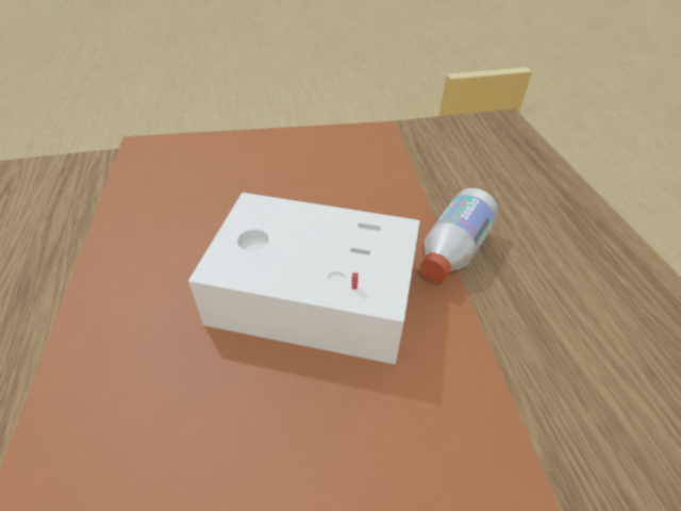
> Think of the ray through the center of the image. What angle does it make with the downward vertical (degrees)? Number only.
44
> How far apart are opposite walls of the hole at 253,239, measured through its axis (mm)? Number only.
31
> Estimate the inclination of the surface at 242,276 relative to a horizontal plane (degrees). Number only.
0
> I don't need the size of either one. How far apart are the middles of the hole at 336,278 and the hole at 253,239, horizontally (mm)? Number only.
96
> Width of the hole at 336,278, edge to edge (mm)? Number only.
16
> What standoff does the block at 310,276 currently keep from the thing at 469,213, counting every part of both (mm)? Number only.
9
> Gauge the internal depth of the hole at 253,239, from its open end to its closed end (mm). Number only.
13
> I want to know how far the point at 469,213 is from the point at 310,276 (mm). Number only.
202
